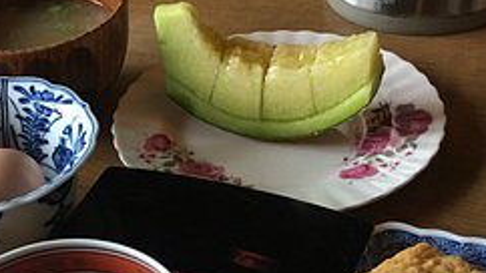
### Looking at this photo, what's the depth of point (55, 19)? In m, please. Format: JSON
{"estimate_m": 0.875}

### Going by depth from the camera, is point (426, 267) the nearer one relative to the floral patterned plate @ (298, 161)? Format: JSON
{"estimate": true}

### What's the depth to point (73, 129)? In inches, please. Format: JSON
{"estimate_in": 30.8}

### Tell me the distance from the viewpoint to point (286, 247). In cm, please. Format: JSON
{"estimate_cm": 72.2}

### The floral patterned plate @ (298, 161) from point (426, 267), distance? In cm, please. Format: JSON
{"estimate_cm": 13.8}

